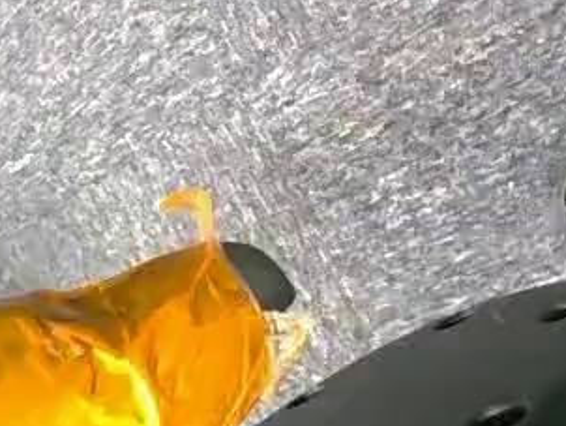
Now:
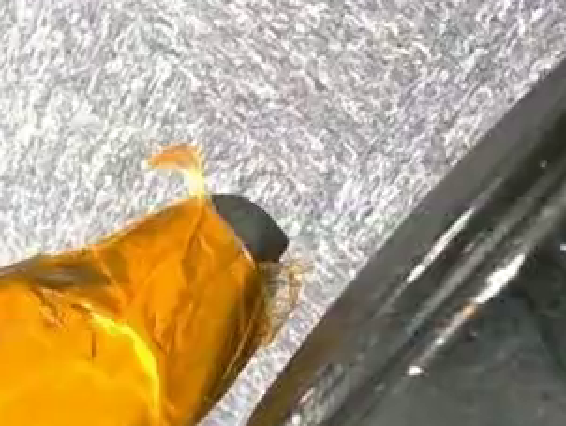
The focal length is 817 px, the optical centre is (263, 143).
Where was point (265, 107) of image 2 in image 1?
out of view
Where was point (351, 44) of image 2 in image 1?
out of view
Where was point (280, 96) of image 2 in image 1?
out of view
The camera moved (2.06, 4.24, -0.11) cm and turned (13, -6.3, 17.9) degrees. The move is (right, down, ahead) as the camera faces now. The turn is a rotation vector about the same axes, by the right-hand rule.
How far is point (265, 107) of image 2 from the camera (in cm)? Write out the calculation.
Same point in image 1: out of view, so can't triangulate
Estimated depth ~ 67.4 cm
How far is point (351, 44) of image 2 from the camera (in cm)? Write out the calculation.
Same point in image 1: out of view, so can't triangulate
Estimated depth ~ 61.0 cm
